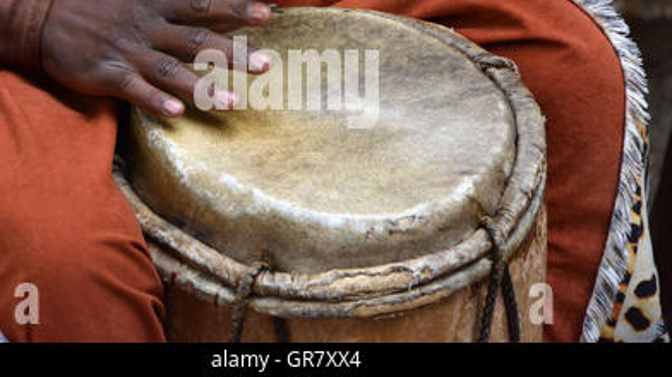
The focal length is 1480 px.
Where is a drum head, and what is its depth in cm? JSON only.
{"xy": [335, 153], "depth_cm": 115.1}
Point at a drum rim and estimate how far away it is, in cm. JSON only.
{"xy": [384, 276], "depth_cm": 108.9}
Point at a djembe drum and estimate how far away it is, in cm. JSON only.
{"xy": [350, 197], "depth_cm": 110.4}
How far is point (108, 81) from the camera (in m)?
1.17
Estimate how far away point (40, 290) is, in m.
1.10
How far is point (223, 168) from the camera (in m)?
1.13
